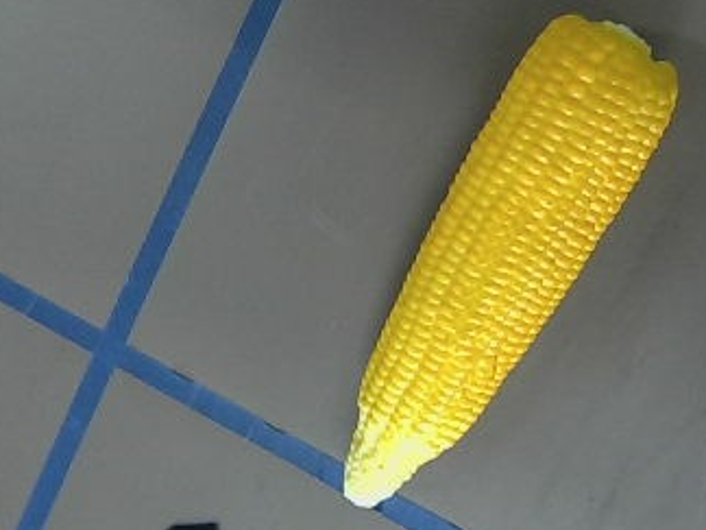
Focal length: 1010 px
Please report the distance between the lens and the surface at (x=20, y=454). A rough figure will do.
0.41 m
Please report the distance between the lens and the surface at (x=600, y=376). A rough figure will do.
0.35 m
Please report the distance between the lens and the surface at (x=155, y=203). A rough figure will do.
0.38 m
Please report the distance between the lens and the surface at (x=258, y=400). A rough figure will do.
0.39 m
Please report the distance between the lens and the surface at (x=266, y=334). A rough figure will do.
0.38 m
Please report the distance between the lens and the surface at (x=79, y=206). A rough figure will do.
0.39 m
